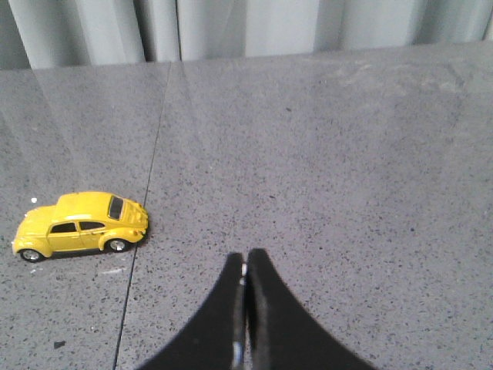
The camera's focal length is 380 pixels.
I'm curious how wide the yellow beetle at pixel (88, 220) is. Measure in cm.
Somewhere near 4.8 centimetres.
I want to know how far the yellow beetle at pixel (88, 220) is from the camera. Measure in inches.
About 11.9 inches.
